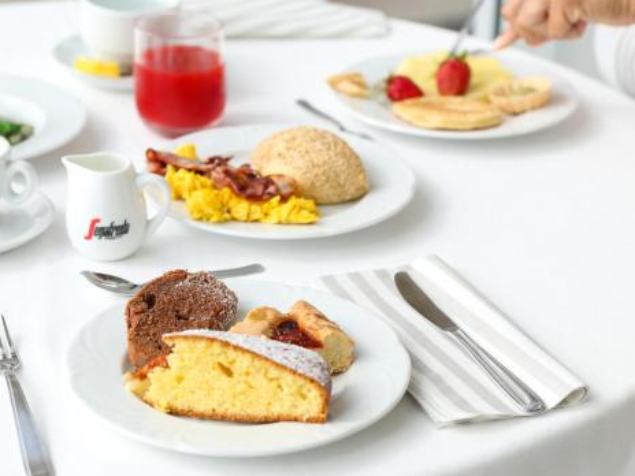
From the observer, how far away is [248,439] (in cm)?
86

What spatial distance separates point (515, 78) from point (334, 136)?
1.43 ft

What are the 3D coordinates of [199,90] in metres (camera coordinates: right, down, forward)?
(-0.14, -0.18, 1.45)

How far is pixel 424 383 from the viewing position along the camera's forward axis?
95 centimetres

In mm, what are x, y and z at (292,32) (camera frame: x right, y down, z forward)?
(-39, -317, 1850)

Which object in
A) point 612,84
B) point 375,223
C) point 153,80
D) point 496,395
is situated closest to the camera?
point 496,395

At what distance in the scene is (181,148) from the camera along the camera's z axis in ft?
4.38

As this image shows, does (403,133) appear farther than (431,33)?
No

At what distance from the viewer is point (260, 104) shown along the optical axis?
1.60 meters

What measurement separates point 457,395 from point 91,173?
0.41 meters

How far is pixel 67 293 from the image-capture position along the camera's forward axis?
1096 mm

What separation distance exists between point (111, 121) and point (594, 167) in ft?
1.98

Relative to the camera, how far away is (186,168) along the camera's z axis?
1.27 metres

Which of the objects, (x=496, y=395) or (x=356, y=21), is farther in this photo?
(x=356, y=21)

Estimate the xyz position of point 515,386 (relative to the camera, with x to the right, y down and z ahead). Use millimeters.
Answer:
(157, 118, 954)

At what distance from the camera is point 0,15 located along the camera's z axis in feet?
6.20

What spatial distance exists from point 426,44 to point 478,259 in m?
0.75

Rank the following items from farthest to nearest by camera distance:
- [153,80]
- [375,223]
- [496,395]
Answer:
[153,80]
[375,223]
[496,395]

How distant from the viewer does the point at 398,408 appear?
0.94 m

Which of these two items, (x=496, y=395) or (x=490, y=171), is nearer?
(x=496, y=395)

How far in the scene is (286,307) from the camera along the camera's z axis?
3.39 feet

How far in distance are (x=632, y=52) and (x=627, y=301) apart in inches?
28.9

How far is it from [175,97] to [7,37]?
1.56 ft
